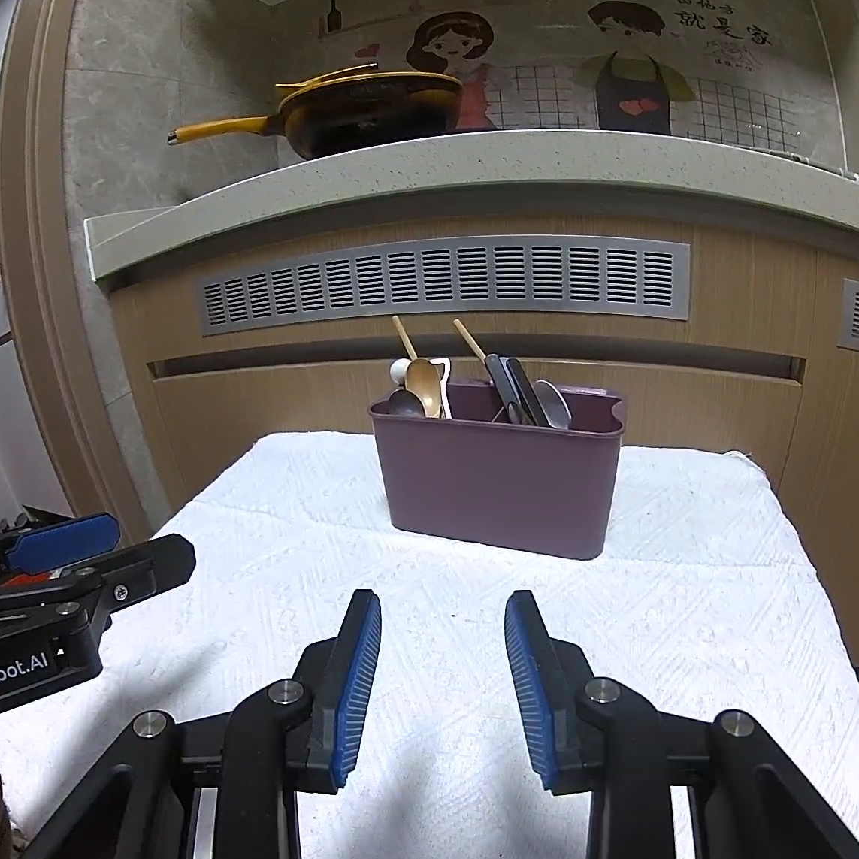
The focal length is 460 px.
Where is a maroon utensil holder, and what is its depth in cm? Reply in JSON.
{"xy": [463, 478], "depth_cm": 33.7}
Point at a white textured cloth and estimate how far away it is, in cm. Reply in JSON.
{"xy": [705, 606], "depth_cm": 27.4}
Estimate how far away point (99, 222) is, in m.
0.476
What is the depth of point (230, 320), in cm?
52.5
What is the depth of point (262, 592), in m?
0.327
